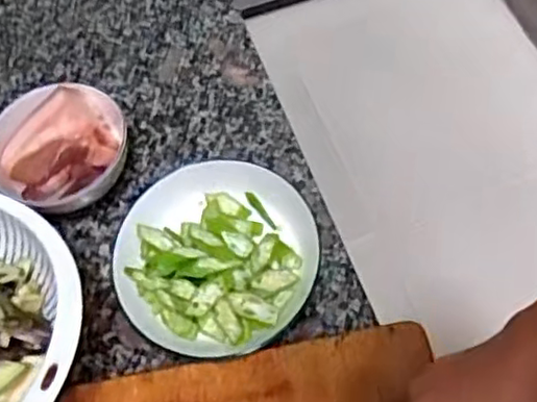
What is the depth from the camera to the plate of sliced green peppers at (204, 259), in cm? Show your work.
Edges: (112, 259), (320, 259)
Physical size across the line of sight ≈ 18.0 cm
Size in pixels = 320 - 112 = 208 px
Focal length ≈ 660 px
Distance = focal length * physical size / size in pixels = 660 * 18.0 / 208 = 57.1 cm
